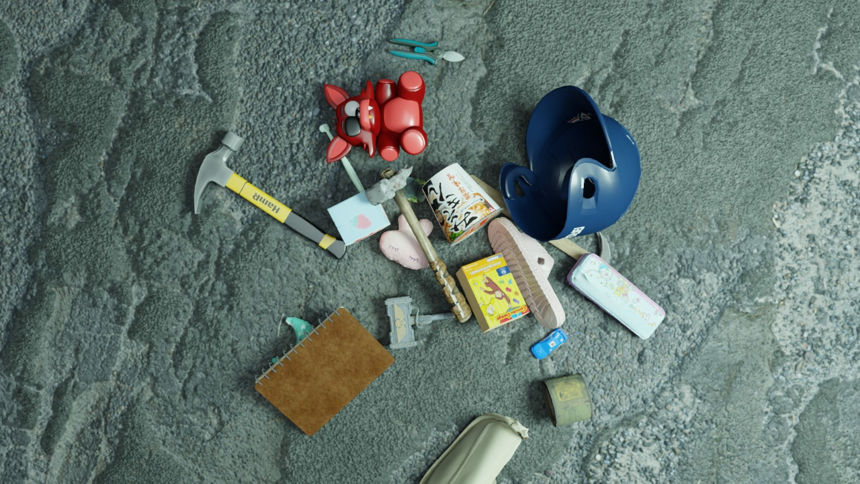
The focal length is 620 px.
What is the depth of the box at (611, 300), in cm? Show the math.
Edge pixels: (575, 263), (657, 327)
Actual size ~ 20.4 cm
Size in pixels = sqrt((657 - 575)**2 + (327 - 263)**2) = 104 px
Depth = focal length * actual size / size in pixels = 620 * 20.4 / 104 = 121.6 cm
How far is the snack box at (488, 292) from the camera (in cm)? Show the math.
Edge pixels: (476, 261), (506, 324)
Actual size ~ 13.3 cm
Size in pixels = sqrt((506 - 476)**2 + (324 - 261)**2) = 70 px
Depth = focal length * actual size / size in pixels = 620 * 13.3 / 70 = 117.8 cm
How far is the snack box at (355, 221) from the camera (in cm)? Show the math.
Edge pixels: (337, 229), (382, 206)
Actual size ~ 9.7 cm
Size in pixels = sqrt((382 - 337)**2 + (229 - 206)**2) = 51 px
Depth = focal length * actual size / size in pixels = 620 * 9.7 / 51 = 117.9 cm
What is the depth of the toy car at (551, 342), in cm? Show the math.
Edge pixels: (533, 355), (564, 332)
Actual size ~ 7.6 cm
Size in pixels = sqrt((564 - 533)**2 + (355 - 332)**2) = 39 px
Depth = focal length * actual size / size in pixels = 620 * 7.6 / 39 = 120.8 cm
